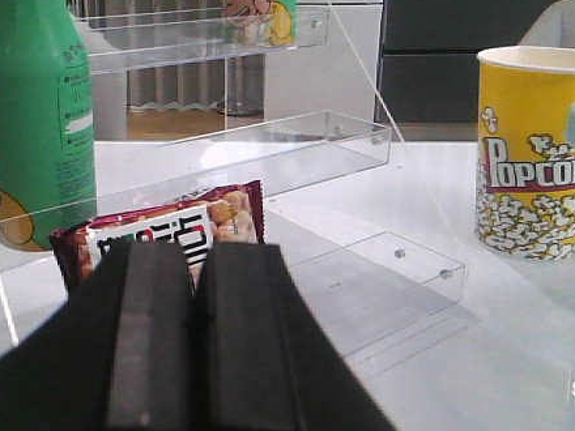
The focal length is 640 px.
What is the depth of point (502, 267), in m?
0.567
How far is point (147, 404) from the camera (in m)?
0.073
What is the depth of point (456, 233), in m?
0.634
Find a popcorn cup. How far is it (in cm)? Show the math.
Position in the image: (537, 183)
Endpoints: (543, 260), (545, 47)
Span in the image = √((545 - 543)² + (260 - 47)²) = 213 px
Real span ≈ 19.6 cm
Depth = focal length · real span / span in the image = 640 · 19.6 / 213 = 58.9 cm
